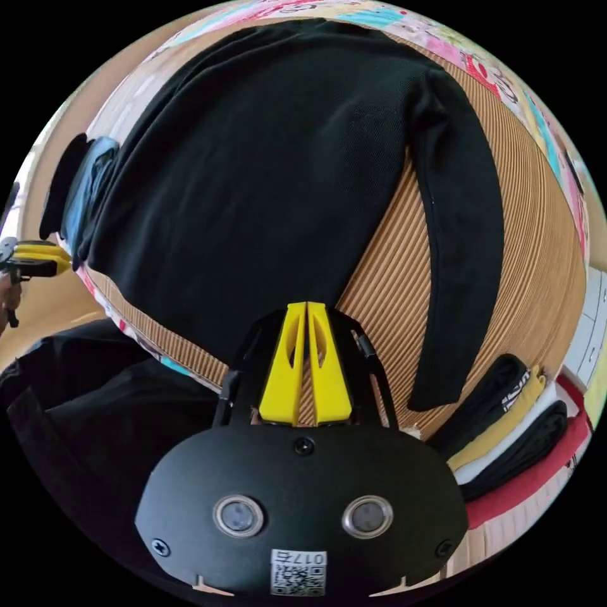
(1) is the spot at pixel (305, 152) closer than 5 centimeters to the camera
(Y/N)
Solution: N.
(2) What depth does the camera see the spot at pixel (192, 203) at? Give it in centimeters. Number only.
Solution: 13.3
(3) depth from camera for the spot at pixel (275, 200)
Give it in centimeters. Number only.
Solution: 12.8
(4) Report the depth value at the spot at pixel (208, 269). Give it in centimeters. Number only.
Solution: 15.0
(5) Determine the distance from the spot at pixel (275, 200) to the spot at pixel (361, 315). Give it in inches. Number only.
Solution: 5.0
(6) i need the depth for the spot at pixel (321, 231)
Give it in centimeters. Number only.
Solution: 13.0
